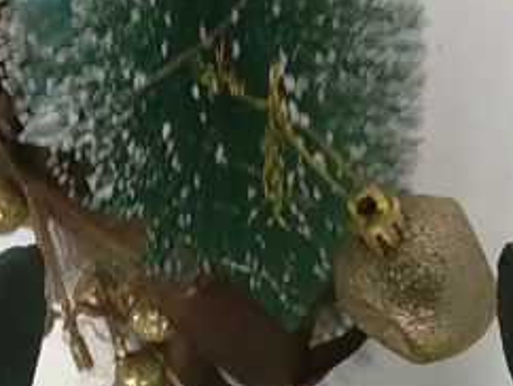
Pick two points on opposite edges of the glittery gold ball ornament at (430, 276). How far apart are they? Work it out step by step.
Actual size ≈ 3.2 cm
Endpoints: (363, 329), (478, 239)
Size in pixels = √((478 - 363)² + (329 - 239)²) = 146 px
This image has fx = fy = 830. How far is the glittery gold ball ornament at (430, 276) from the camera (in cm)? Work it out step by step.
Distance from the camera = focal length × actual size / size in pixels = 830 × 3.2 / 146 = 18.2 cm
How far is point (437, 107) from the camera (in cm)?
45.4
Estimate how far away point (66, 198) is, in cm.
18.8
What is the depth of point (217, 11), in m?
0.160
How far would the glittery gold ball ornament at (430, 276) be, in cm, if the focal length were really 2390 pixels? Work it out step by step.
Distance from the camera = focal length × actual size / size in pixels = 2390 × 3.2 / 146 = 52.4 cm
